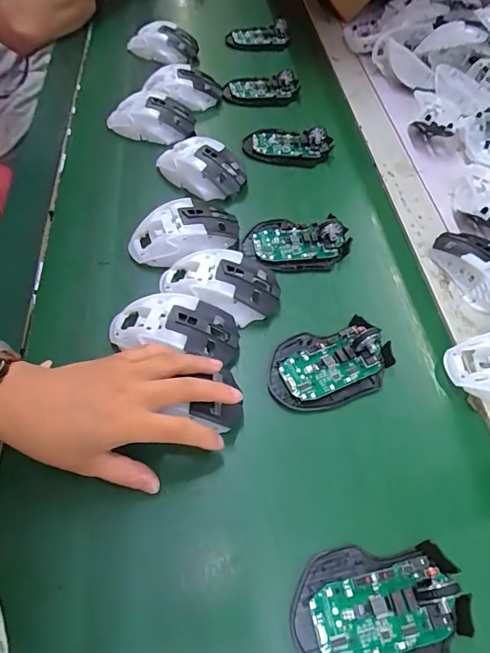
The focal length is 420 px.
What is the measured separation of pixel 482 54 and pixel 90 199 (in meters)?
0.59

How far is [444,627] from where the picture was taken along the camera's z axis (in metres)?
0.27

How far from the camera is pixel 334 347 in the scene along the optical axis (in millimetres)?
382

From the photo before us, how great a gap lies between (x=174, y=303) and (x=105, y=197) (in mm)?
280

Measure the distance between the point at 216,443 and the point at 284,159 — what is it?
38.1 centimetres

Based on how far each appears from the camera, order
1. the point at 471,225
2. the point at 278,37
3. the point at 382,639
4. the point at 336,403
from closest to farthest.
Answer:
the point at 382,639, the point at 336,403, the point at 471,225, the point at 278,37

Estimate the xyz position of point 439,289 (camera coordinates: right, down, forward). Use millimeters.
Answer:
(203, -39, 441)

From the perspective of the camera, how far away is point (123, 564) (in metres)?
0.30

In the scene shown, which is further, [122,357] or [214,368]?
[214,368]

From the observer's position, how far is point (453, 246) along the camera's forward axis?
1.462 ft

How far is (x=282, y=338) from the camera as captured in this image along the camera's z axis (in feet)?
1.29

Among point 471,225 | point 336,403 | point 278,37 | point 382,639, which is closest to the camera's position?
point 382,639

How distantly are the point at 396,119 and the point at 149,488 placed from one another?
1.897 ft

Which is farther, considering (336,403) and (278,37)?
(278,37)

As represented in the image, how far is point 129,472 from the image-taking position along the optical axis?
29.8cm

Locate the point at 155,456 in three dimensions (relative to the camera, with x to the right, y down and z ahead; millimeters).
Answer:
(-67, 98, 318)

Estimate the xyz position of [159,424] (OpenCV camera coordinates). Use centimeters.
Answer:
(-5.8, 6.6, 28.5)

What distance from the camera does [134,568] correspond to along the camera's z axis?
298mm

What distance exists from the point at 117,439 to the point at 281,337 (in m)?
0.18

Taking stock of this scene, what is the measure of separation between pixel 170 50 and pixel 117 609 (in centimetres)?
70.3

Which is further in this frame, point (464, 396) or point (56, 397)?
point (464, 396)

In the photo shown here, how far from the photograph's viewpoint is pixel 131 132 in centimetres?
55.0

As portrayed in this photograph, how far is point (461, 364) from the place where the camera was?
377 mm
